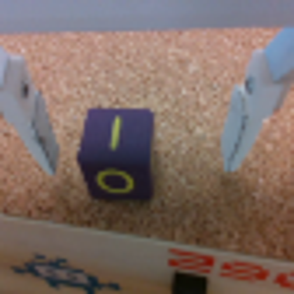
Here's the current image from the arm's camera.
1. For a two-finger grasp, how wide is the purple block? Answer in a sentence.
It measures about 3.4 cm.
2. In this picture, how far from the camera is the purple block? Answer in a sentence.
It's 17.6 cm away.
3. what depth is the cork desk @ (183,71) at
Answer in a sentence.
The camera is 26.1 cm from the cork desk.
4. The purple block @ (117,152) from the cork desk, distance? Tell me briefly.
Straight line: 11.0 cm.
